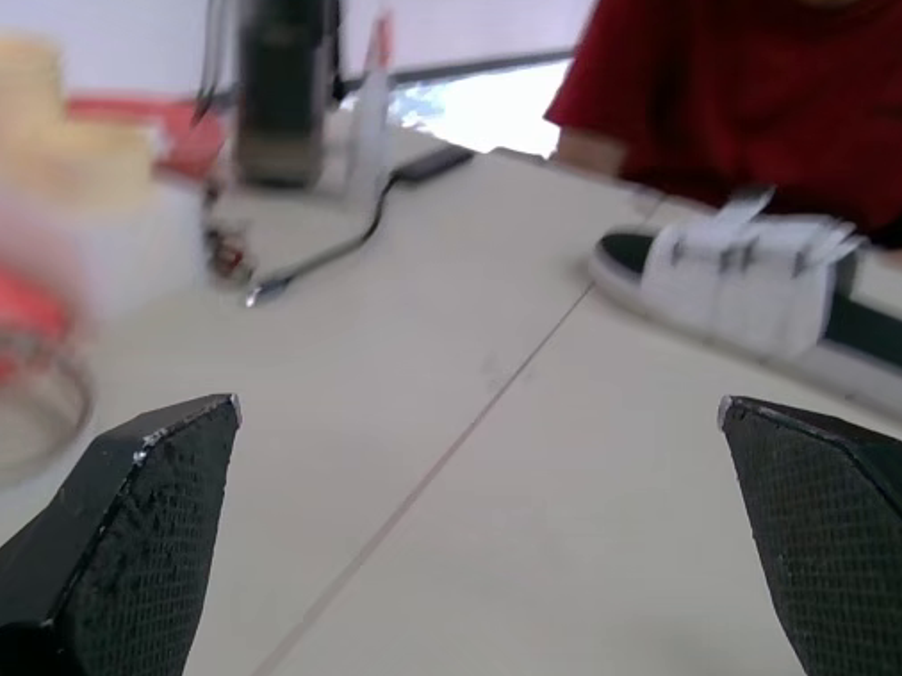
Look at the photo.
Would the floppy strap seen at x=740, y=277 make it through a 44 mm-wide passage? (yes/no) no
